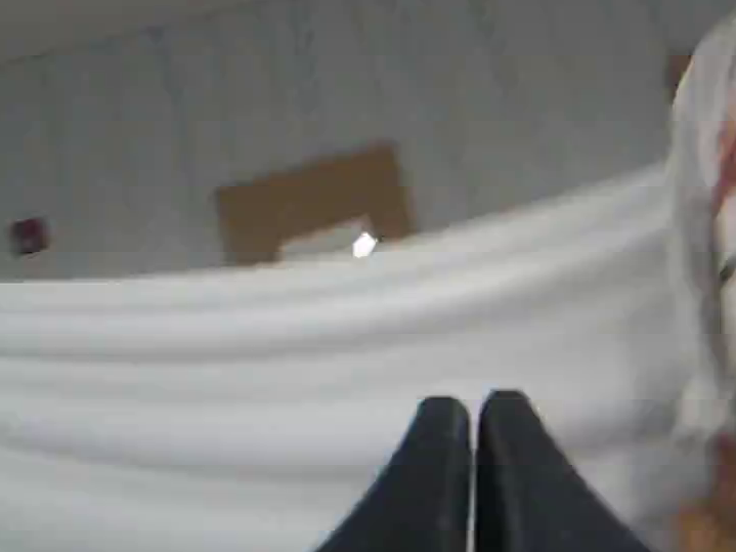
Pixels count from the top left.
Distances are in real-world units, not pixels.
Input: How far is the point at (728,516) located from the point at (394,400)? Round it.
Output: 70 centimeters
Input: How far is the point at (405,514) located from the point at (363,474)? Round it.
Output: 102 centimeters
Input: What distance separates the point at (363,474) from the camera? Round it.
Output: 109 centimeters
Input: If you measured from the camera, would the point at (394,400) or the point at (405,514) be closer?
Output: The point at (405,514)
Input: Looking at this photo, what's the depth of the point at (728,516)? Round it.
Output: 40 centimeters
